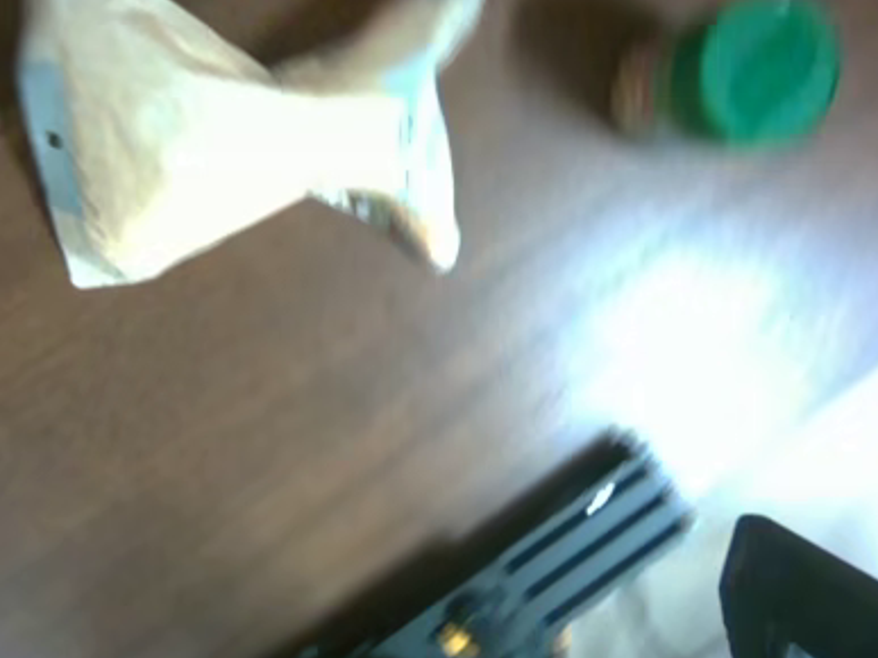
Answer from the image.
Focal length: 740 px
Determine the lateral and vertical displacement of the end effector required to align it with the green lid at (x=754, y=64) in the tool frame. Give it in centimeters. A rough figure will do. right 17 cm, up 3 cm
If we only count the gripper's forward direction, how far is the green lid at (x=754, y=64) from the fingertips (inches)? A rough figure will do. 10 in
